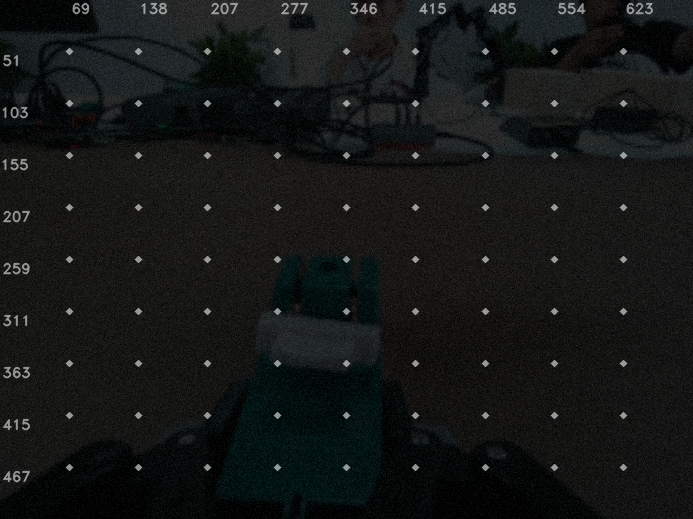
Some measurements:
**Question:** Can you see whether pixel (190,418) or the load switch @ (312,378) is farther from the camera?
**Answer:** Pixel (190,418) lies farther out.

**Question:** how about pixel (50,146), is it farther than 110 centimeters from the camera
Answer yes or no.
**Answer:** no

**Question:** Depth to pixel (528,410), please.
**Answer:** The camera is 16.9 centimeters from pixel (528,410).

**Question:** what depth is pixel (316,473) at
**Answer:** Looks like 11.0 centimeters.

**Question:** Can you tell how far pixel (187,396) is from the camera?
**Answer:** Roughly 17.4 centimeters from the viewpoint.

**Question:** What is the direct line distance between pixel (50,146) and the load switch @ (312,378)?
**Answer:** Just about 63.2 centimeters.

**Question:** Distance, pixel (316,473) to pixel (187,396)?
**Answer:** I'd say 8.7 centimeters.

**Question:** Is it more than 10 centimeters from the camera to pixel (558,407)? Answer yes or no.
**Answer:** yes

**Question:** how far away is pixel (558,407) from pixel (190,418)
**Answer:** Somewhere around 14.8 centimeters.

